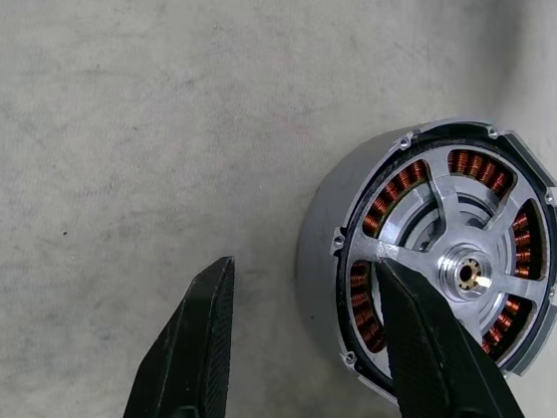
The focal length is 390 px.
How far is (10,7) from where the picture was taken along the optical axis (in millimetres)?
97

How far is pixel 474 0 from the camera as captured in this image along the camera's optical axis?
16.8cm

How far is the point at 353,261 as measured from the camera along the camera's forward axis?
0.364 ft

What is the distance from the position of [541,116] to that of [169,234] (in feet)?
0.584

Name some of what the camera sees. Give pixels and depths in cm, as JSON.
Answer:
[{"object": "motor housing", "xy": [320, 236], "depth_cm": 11.6}, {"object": "spoked rotor", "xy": [393, 195], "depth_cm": 11.8}]

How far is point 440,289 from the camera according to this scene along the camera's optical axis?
0.118 meters

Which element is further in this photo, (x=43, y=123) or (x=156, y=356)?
(x=43, y=123)

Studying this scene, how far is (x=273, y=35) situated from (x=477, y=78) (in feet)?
0.313

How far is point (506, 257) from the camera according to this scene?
13.1cm

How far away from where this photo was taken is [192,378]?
63mm

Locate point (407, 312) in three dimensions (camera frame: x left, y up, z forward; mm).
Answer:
(-26, -21, 81)

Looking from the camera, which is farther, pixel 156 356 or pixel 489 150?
pixel 489 150

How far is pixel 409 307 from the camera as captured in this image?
80mm

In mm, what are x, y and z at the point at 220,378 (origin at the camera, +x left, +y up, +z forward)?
(11, -34, 76)

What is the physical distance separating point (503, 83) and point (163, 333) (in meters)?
0.178

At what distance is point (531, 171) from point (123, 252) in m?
0.131

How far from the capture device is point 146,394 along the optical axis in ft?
0.200
